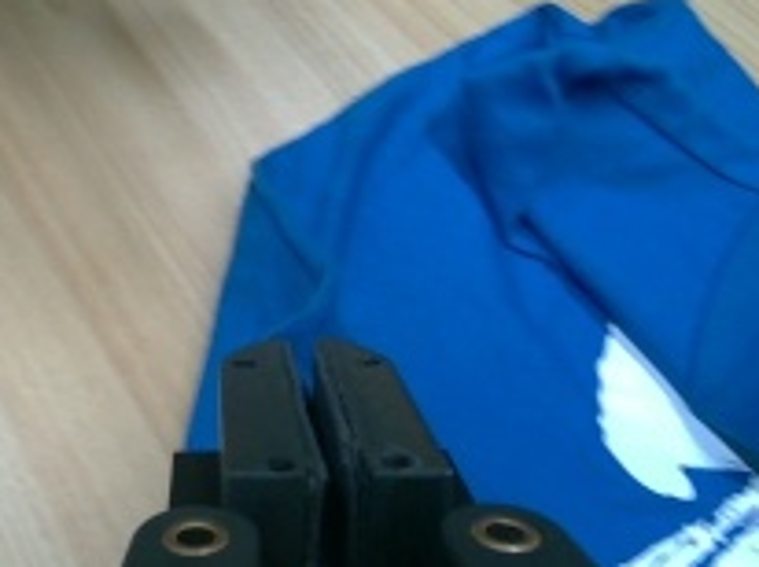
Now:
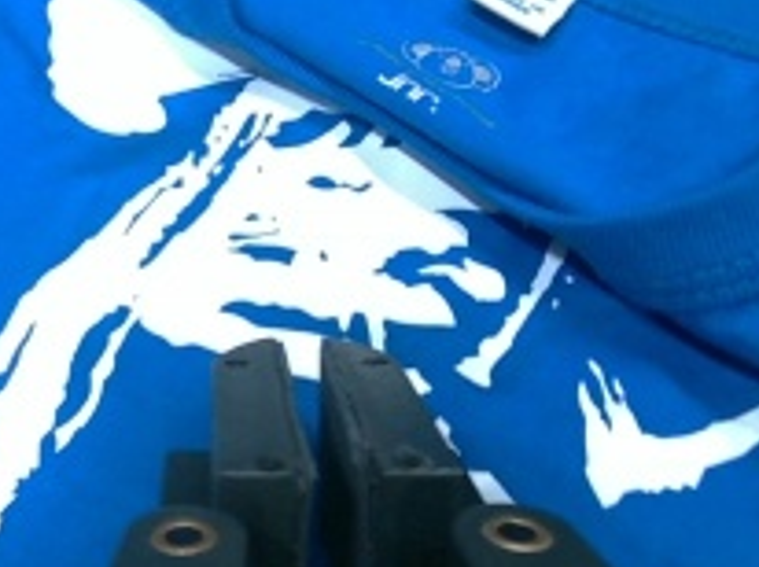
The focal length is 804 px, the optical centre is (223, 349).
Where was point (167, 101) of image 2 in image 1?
[689, 473]
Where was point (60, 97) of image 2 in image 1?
[609, 444]
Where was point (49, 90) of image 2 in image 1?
[598, 434]
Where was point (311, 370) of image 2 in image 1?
out of view
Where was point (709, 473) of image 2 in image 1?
out of view
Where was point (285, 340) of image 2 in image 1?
out of view
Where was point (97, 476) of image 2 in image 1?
out of view
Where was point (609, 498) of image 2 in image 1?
out of view
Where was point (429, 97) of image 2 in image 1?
out of view
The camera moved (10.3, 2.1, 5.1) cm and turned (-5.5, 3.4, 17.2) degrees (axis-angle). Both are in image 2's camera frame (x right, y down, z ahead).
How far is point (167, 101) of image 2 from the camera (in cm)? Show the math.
Same point in image 1: (689, 473)
Lens distortion: small
Without the rotation = (689, 473) rotated by (5.5, -3.4, -17.2) degrees = (631, 262)
Disparity in x = 631 - 167 = 464 px
Pixels from centre = 631 - 223 = 408 px
Depth = (focal length * move right - pixels from centre * move ahead) / disparity = (804 * 10.3 - 408 * 5.1) / 464 = (8281.2 - 2080.8) / 464 = 6200.4 / 464 = 13.4 cm
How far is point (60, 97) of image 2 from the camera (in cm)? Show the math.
Same point in image 1: (609, 444)
Lens distortion: small
Without the rotation = (609, 444) rotated by (5.5, -3.4, -17.2) degrees = (552, 258)
Disparity in x = 552 - 60 = 492 px
Pixels from centre = 552 - 223 = 329 px
Depth = (focal length * move right - pixels from centre * move ahead) / disparity = (804 * 10.3 - 329 * 5.1) / 492 = (8281.2 - 1677.9) / 492 = 6603.3 / 492 = 13.4 cm
